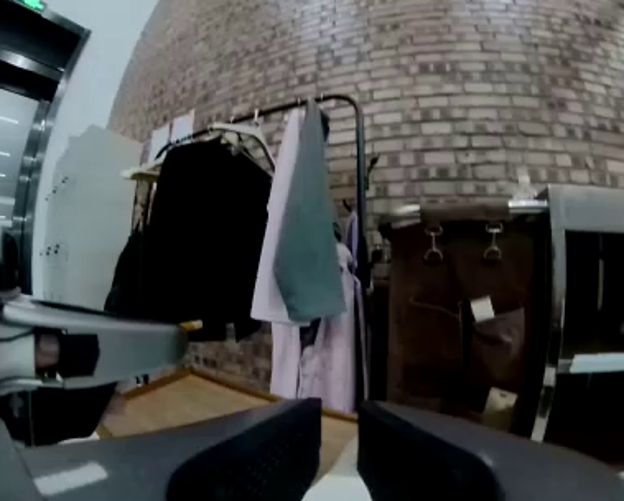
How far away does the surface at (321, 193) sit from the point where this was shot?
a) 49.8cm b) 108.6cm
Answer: a
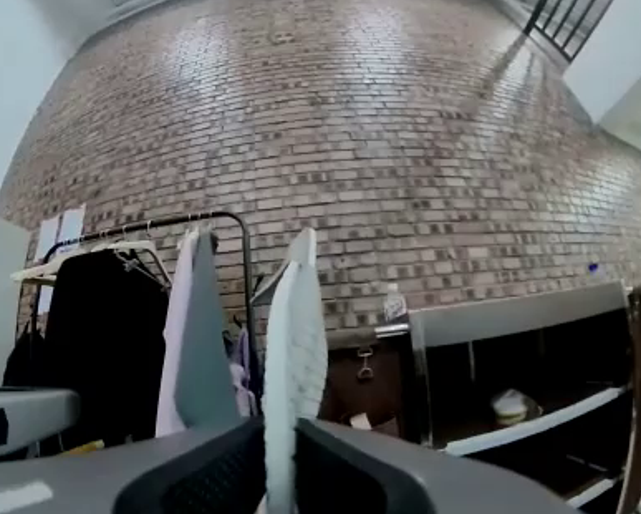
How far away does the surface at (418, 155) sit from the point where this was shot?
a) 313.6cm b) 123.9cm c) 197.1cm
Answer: b
